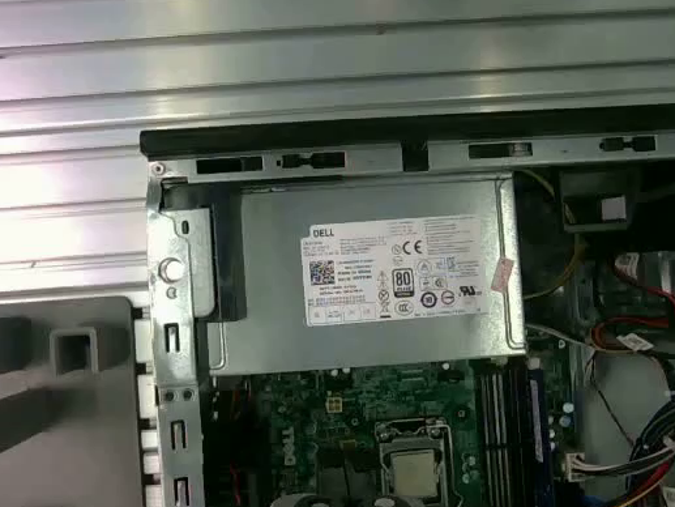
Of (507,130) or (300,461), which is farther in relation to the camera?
(300,461)

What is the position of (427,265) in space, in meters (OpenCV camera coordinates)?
(0.038, 0.006, 0.224)

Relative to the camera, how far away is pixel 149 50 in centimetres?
37.8

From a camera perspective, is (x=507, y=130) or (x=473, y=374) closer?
(x=507, y=130)

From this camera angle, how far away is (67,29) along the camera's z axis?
375 millimetres

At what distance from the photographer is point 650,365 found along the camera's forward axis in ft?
1.276

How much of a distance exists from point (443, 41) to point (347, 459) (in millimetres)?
308

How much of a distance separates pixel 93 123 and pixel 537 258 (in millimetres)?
337

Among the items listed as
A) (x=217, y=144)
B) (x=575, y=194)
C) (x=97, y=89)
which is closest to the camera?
(x=217, y=144)

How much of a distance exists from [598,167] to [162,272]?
190 mm

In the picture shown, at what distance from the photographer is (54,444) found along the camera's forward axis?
347mm

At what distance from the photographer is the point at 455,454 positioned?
35.8 centimetres

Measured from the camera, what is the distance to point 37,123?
369 mm

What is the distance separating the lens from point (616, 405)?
38.2 centimetres

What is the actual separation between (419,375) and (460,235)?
0.166m

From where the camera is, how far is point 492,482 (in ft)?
1.170

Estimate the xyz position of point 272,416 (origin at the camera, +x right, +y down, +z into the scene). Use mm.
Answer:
(-45, 112, 351)

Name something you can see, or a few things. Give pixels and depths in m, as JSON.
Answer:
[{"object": "power supply", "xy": [377, 286], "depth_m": 0.222}]
